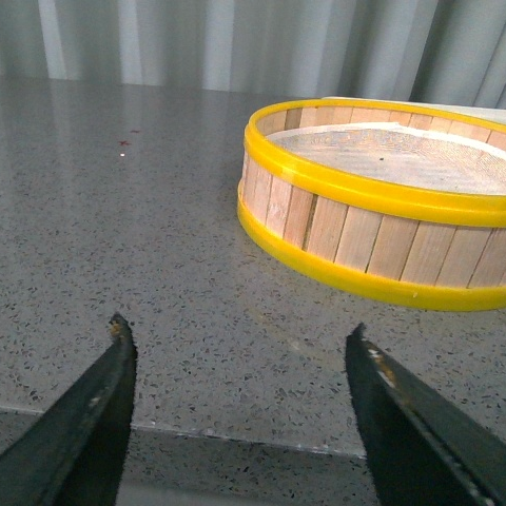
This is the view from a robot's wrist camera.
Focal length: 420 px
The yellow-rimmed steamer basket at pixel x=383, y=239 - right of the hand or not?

Yes

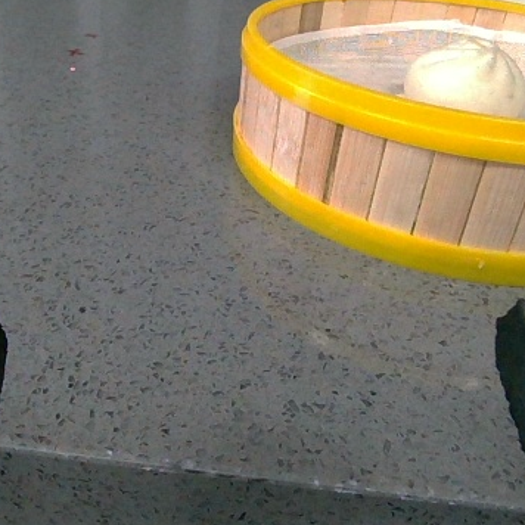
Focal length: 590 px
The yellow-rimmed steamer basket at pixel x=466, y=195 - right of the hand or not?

Yes

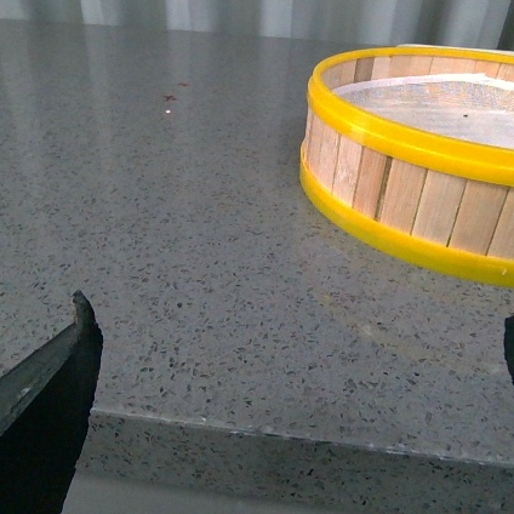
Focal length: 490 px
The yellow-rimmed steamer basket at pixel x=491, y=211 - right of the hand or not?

Yes

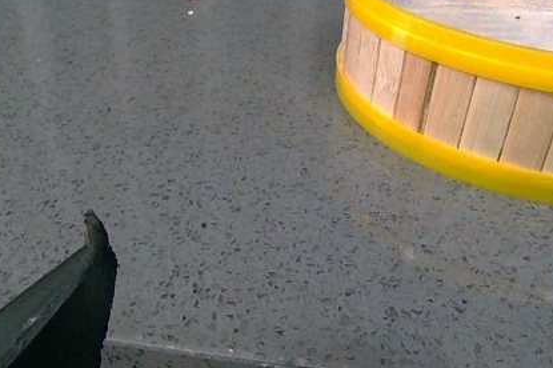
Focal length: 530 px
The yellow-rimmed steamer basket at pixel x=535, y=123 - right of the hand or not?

Yes

